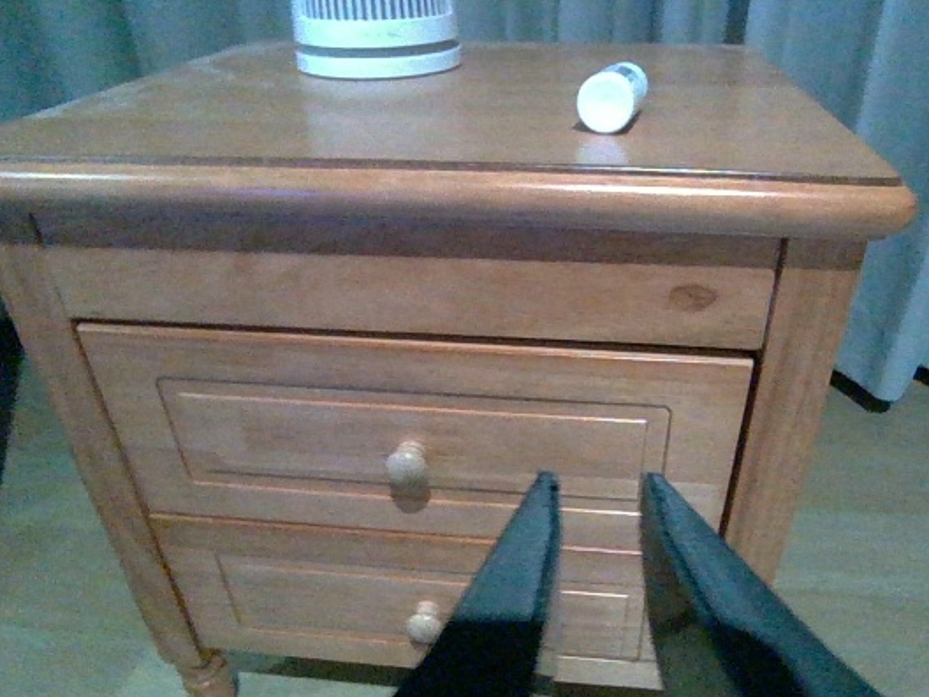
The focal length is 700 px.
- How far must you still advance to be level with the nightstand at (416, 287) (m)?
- The nightstand at (416, 287) is 0.247 meters ahead.
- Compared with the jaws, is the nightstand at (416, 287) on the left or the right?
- Looks like left.
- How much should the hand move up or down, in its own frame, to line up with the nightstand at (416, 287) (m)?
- It's 0.086 meters down in the gripper's frame.
